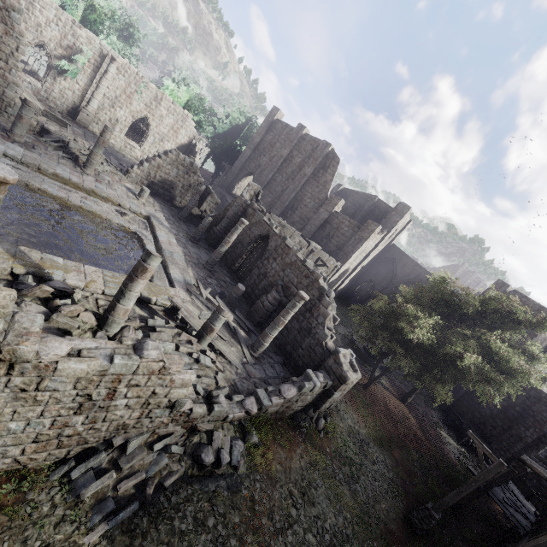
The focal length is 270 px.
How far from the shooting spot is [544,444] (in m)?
21.9

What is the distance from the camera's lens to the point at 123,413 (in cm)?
654

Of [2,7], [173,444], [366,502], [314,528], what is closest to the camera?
[173,444]

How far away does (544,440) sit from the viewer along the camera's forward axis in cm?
2198

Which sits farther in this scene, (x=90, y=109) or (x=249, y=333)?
(x=90, y=109)

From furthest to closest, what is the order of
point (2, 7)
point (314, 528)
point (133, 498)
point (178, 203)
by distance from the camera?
point (178, 203) > point (2, 7) > point (314, 528) > point (133, 498)

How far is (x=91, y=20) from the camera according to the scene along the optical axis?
24625 mm

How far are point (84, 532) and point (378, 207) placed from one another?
1514 inches

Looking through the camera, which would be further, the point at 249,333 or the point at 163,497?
the point at 249,333

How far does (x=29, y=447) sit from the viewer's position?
5.60 meters

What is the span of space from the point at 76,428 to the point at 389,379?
24.6 metres

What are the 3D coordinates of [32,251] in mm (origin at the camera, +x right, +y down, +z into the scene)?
(-7965, -722, 9055)

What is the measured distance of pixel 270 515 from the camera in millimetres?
8477

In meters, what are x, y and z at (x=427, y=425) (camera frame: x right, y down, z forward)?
(12.43, 12.22, 22.03)

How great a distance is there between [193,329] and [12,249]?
625 centimetres

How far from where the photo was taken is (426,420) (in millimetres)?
22781

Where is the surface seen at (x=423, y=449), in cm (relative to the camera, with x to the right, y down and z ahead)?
(1000, 1177, 1823)

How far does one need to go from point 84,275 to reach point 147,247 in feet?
18.9

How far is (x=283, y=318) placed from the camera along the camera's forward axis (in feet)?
41.5

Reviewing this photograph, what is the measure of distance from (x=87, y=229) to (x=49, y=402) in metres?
10.3

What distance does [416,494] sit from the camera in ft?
45.6

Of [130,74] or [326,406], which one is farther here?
[130,74]

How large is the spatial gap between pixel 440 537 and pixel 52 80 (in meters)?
39.7
